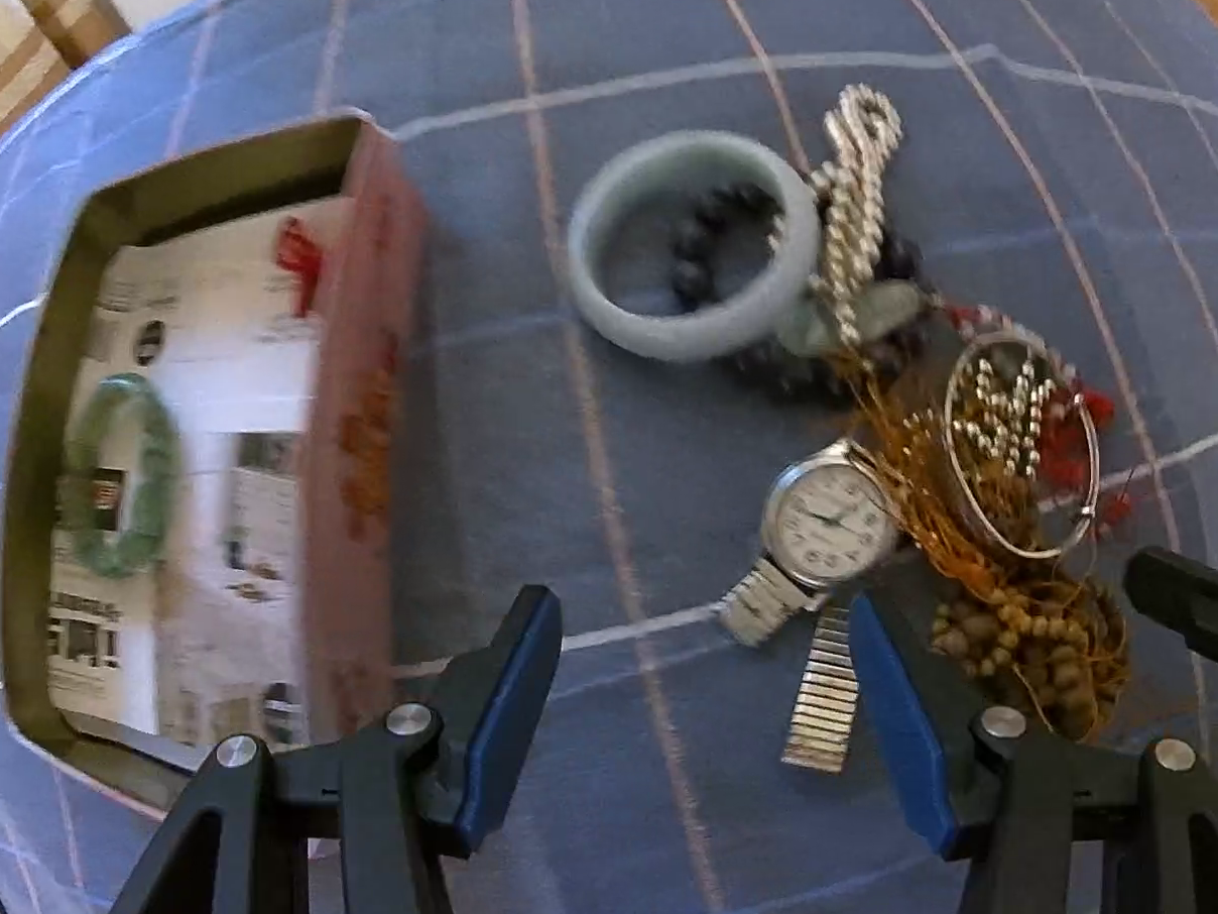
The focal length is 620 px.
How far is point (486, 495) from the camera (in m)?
0.16
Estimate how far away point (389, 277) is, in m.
0.16
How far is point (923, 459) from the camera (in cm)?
16.1
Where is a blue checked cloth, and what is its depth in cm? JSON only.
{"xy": [1096, 173], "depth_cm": 21.3}
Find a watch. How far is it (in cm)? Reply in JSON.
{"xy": [827, 515], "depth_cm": 16.0}
